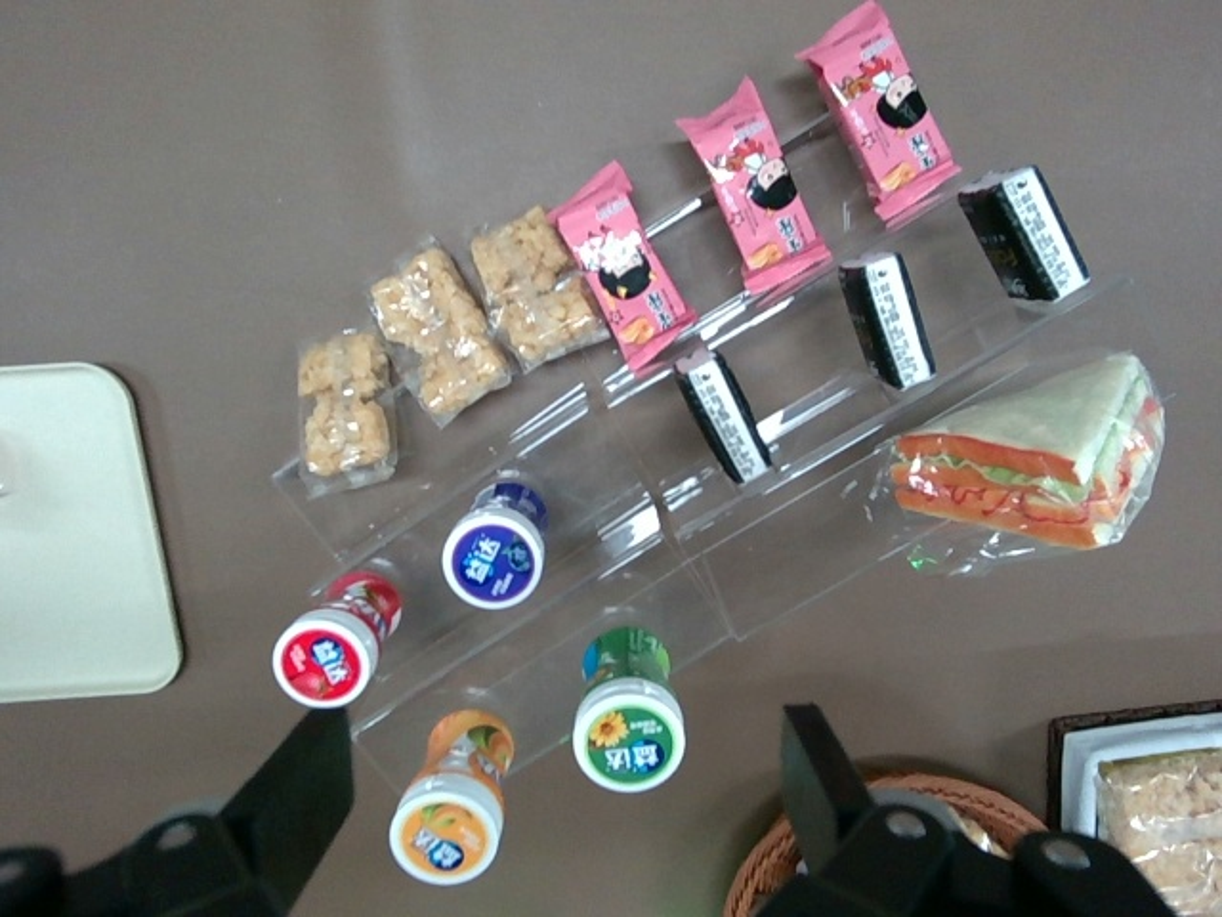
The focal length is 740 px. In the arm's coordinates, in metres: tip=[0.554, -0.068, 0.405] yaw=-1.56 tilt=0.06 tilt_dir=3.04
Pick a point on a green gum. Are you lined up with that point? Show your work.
Green gum: at (629, 723)
Where the gripper would land: (612, 426)
Gap right in the image ≈ 0.010 m
Gap up in the image ≈ -0.112 m
Image right, in the arm's axes = (cos(yaw), sin(yaw)) = (cos(-1.56), sin(-1.56)) = (0.011, -1.000)
Image up, in the arm's axes = (-sin(yaw), cos(yaw)) = (1.000, 0.011)
Move = gap right × image right + gap up × image up = 0.010 × (0.011, -1.000) + (-0.112) × (1.000, 0.011) = (-0.112, -0.011) m
New position = tip + move = (0.554, -0.068) + (-0.112, -0.011) = (0.442, -0.079) m
Distance to move = √((-0.112)² + (-0.011)²) = 0.113 m
Lined up (within 0.02 m)? 0.113 ≥ 0.02, so no
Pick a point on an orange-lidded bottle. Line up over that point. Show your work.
Orange-lidded bottle: at (449, 812)
Where the gripper would land: (612, 426)
Gap right in the image ≈ -0.081 m
Gap up in the image ≈ -0.159 m
Image right, in the arm's axes = (cos(yaw), sin(yaw)) = (cos(-1.56), sin(-1.56)) = (0.011, -1.000)
Image up, in the arm's axes = (-sin(yaw), cos(yaw)) = (1.000, 0.011)
Move = gap right × image right + gap up × image up = -0.081 × (0.011, -1.000) + (-0.159) × (1.000, 0.011) = (-0.160, 0.079) m
New position = tip + move = (0.554, -0.068) + (-0.160, 0.079) = (0.394, 0.011) m
Distance to move = √((-0.160)² + 0.079²) = 0.178 m
Lined up before the move (within 0.02 m)? 0.178 ≥ 0.02, so no
